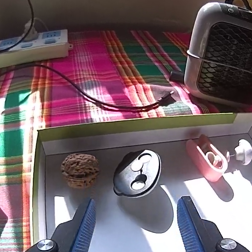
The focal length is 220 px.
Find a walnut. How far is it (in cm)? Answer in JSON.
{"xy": [79, 169], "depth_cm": 16.5}
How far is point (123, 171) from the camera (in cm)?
18.4
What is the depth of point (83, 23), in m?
0.454
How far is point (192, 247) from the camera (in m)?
0.088
